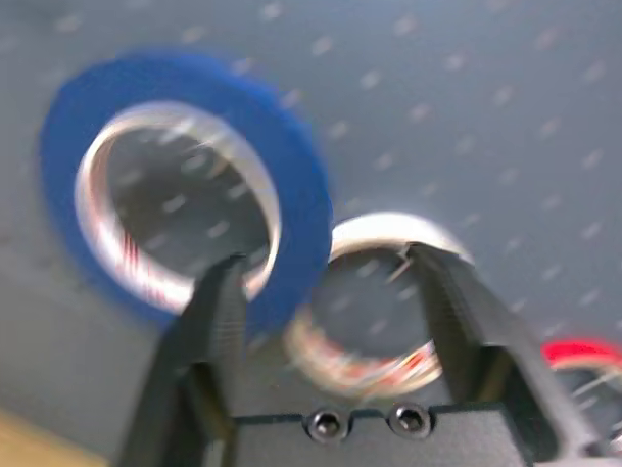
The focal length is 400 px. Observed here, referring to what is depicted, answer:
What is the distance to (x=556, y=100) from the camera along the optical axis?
209mm

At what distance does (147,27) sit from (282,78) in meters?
0.073

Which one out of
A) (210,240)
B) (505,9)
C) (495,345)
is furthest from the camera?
(210,240)

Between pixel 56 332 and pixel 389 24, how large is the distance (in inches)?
11.33

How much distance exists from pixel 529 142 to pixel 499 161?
18mm

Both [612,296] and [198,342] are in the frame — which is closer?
[198,342]

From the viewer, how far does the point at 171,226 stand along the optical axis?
0.249 metres

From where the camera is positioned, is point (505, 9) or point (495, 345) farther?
point (505, 9)

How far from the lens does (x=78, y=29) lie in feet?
0.674

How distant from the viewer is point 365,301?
0.854 ft

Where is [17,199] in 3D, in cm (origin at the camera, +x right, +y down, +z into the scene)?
(-18.1, -2.1, 24.3)

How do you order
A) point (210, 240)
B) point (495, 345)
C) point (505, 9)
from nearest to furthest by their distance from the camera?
point (495, 345) < point (505, 9) < point (210, 240)

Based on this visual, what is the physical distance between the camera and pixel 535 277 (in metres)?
0.252

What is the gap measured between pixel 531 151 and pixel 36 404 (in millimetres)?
367

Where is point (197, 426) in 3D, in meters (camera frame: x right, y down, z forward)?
(-0.026, 0.044, 0.089)

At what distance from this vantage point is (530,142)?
218mm

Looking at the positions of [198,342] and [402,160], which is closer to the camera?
[198,342]

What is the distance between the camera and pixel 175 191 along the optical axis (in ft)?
0.786

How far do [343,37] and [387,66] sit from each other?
26mm

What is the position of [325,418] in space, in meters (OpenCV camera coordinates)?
(0.002, 0.032, 0.069)

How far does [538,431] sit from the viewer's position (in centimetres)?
7.8

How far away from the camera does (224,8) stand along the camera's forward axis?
196 millimetres

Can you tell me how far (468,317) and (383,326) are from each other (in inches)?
6.92
